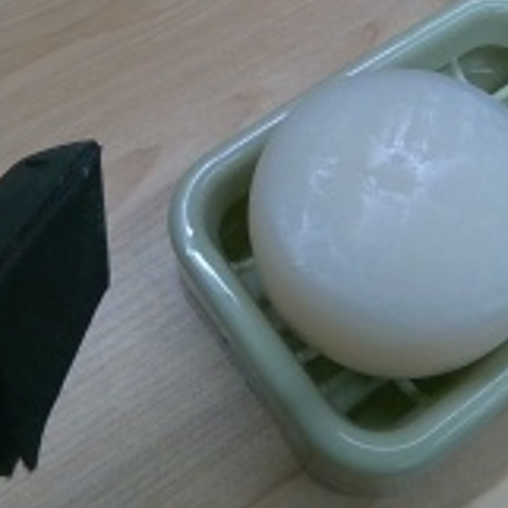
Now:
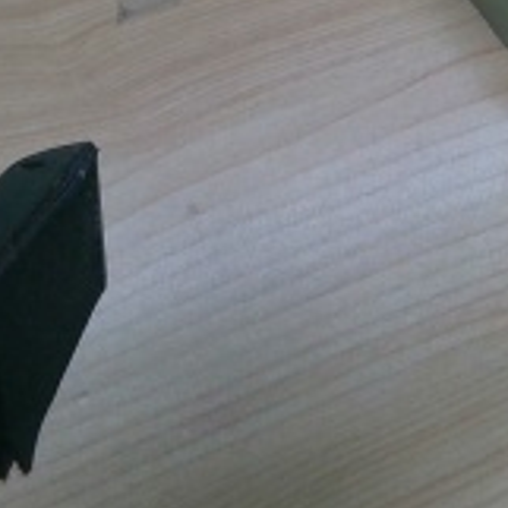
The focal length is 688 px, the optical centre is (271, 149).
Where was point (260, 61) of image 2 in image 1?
out of view
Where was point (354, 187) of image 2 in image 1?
out of view
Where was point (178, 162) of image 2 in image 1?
out of view
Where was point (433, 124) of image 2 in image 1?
out of view
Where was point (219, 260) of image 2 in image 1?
out of view
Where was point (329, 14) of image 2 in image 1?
[67, 460]
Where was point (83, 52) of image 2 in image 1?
out of view
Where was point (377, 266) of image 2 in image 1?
out of view
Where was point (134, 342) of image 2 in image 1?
out of view
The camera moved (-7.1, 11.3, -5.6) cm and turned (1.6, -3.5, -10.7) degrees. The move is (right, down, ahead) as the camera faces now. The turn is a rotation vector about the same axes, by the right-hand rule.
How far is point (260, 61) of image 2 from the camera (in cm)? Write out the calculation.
Match in image 1: out of view, so can't triangulate
Depth by eye: about 21.0 cm
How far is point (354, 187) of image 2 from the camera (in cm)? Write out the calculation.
Match in image 1: out of view, so can't triangulate
Depth by eye: about 18.9 cm
